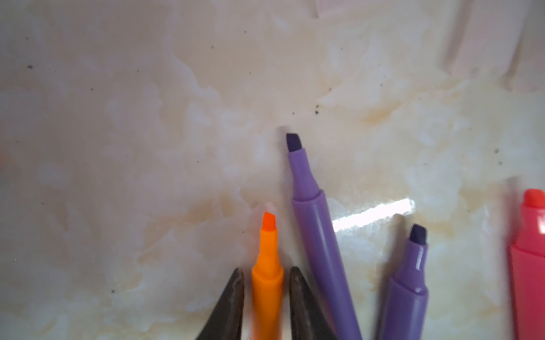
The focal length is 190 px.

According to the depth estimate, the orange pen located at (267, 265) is 8.0 centimetres from the camera.
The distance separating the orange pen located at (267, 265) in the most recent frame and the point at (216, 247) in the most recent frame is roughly 2.6 centimetres.
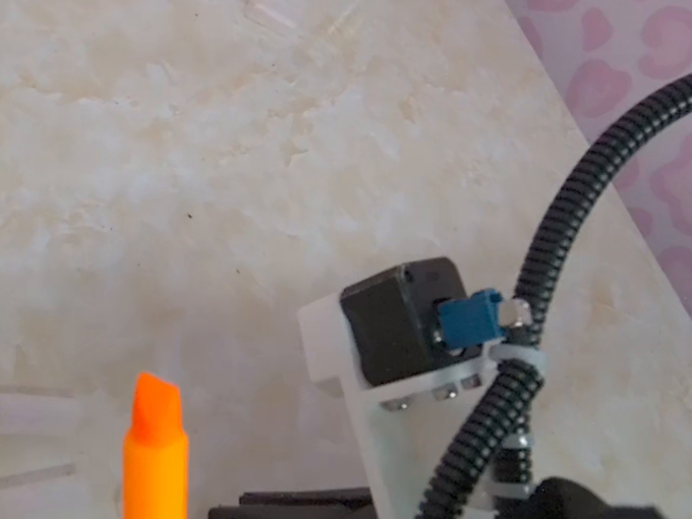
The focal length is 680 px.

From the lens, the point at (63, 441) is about 27.3 centimetres away.
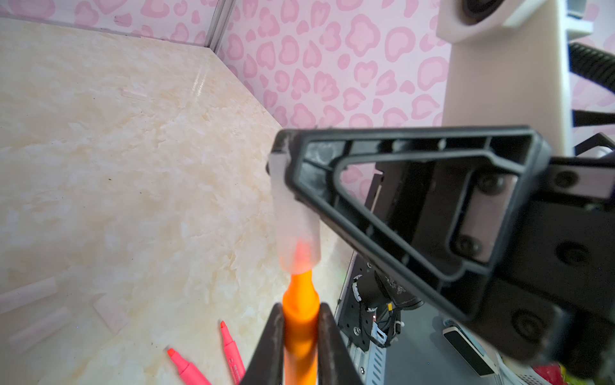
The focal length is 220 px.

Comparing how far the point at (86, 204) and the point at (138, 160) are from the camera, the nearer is the point at (86, 204).
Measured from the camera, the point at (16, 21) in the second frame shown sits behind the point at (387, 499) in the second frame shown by 13.7 centimetres.
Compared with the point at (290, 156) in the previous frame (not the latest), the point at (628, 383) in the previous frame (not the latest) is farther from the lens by 13.3 centimetres.
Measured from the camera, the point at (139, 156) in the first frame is 8.5 centimetres away.
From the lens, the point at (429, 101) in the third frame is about 54.7 centimetres away.
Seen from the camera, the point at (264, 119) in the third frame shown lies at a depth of 64.1 centimetres.
